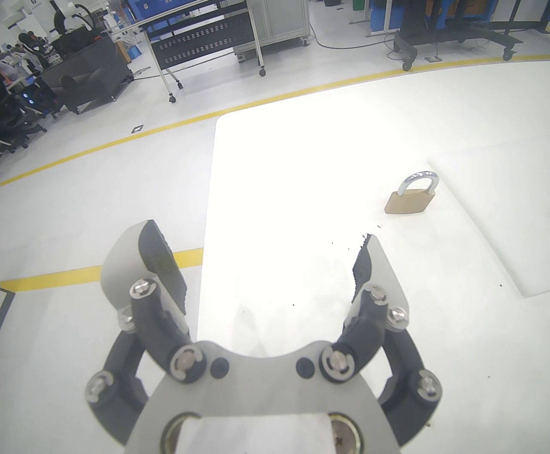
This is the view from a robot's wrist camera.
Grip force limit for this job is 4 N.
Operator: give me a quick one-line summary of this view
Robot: A two-fingered gripper is held over a white tabletop with a brass padlock on it, with a lab or workshop floor and carts in the background.
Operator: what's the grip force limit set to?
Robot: 4 N
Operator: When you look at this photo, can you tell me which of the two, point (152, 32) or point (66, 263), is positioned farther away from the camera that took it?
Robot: Ranking point (152, 32) and point (66, 263) by depth, the farther comes out as point (152, 32).
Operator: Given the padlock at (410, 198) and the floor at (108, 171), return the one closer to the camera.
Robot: Measured from the camera, the closer of the padlock at (410, 198) and the floor at (108, 171) is the padlock.
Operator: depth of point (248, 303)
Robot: The camera's distance to point (248, 303) comes out to 0.23 meters.
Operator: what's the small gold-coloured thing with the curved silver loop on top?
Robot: a padlock
